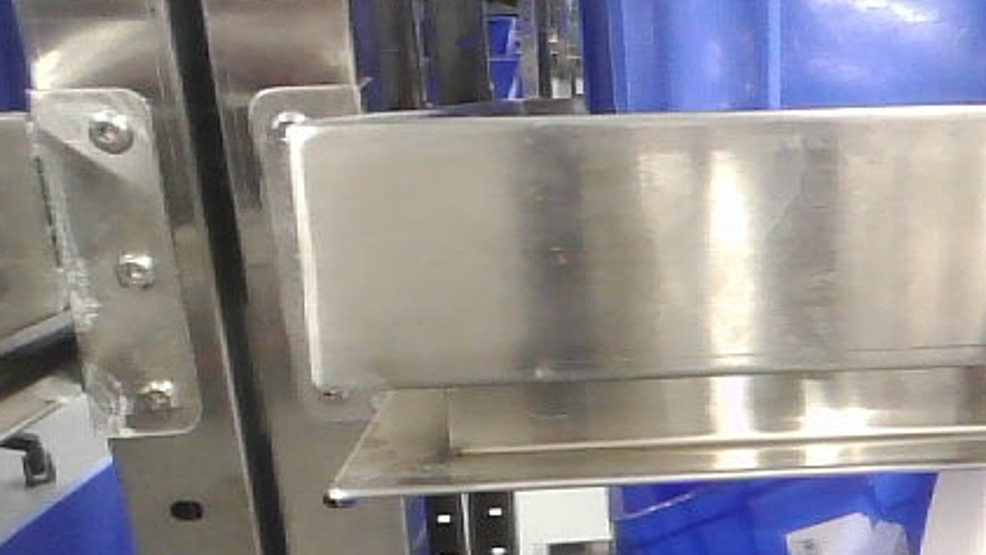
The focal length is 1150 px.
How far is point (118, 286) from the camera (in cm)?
41.7
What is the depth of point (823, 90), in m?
0.309
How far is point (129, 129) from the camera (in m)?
0.397
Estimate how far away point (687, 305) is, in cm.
30.7
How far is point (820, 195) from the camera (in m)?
0.302
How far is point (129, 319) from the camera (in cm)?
42.2
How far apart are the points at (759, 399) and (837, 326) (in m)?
0.045
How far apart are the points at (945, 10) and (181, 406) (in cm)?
30.6
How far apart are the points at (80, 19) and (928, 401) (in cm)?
30.5
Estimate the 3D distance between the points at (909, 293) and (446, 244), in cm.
12.3
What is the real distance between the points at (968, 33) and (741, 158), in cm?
7.2
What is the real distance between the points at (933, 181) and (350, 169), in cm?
15.1
